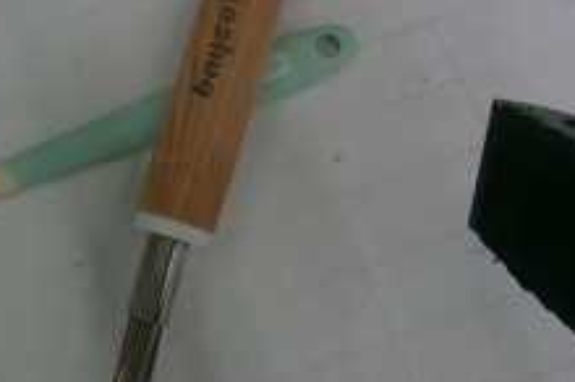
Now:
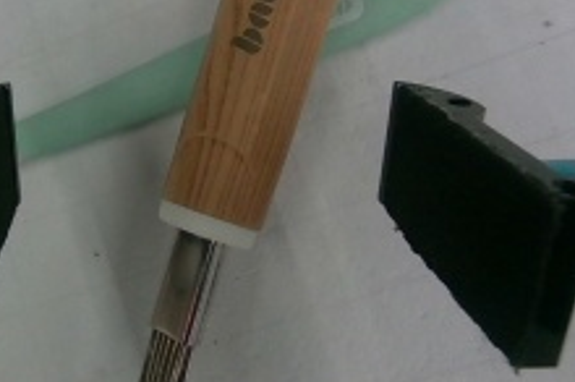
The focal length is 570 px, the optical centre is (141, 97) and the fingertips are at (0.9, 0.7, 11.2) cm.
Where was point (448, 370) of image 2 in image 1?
[361, 350]
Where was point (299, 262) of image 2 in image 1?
[245, 267]
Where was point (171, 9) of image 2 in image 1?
[142, 65]
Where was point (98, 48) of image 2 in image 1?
[83, 95]
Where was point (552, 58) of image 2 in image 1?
[429, 105]
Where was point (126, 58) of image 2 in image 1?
[106, 104]
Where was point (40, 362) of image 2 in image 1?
[31, 360]
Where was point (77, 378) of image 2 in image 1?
[62, 371]
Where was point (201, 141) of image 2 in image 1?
[168, 163]
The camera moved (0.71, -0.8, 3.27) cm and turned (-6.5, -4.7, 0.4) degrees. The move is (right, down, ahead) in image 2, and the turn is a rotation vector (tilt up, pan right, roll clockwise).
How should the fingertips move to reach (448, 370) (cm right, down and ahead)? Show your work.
Match in image 1: (361, 350)
Lens distortion: small
Corrected for the turn = (361, 350) rotated by (6.5, 4.7, -0.4) degrees = (407, 282)
Shift in y = 282 − 370 = -88 px
Pixels from centre = 282 − 97 = 185 px
Depth = (focal length × move down − pixels from centre × move ahead) ÷ shift = (570 × (-0.8) − 185 × 3.27) ÷ (-88) = (-456 − 604.95) ÷ (-88) = -1060.95 ÷ (-88) = 12.1 cm
Right of the camera = (x − centre x) × depth ÷ focal length = (448 − 141) × 12.1 ÷ 570 = 6.5 cm
Down from the camera = (y − centre y) × depth ÷ focal length = (370 − 97) × 12.1 ÷ 570 = 5.8 cm
Offset = (right, down, depth) − fingertips = (6.5, 5.8, 12.1) − (0.9, 0.7, 11.2) = (5.6, 5.1, 0.9) cm
If I closed now, would that point be between the fingertips? no
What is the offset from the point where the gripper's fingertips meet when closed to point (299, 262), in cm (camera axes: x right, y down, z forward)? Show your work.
Match in image 1: (245, 267)
Lens distortion: small
Corrected for the turn = (245, 267) rotated by (6.5, 4.7, -0.4) degrees = (292, 200)
Shift in y = 200 − 262 = -62 px
Pixels from centre = 200 − 97 = 103 px
Depth = (focal length × move down − pixels from centre × move ahead) ÷ shift = (570 × (-0.8) − 103 × 3.27) ÷ (-62) = (-456 − 336.81) ÷ (-62) = -792.81 ÷ (-62) = 12.8 cm
Right of the camera = (x − centre x) × depth ÷ focal length = (299 − 141) × 12.8 ÷ 570 = 3.5 cm
Down from the camera = (y − centre y) × depth ÷ focal length = (262 − 97) × 12.8 ÷ 570 = 3.7 cm
Offset = (right, down, depth) − fingertips = (3.5, 3.7, 12.8) − (0.9, 0.7, 11.2) = (2.6, 3.0, 1.6) cm
If I closed now, would that point be between the fingertips? no
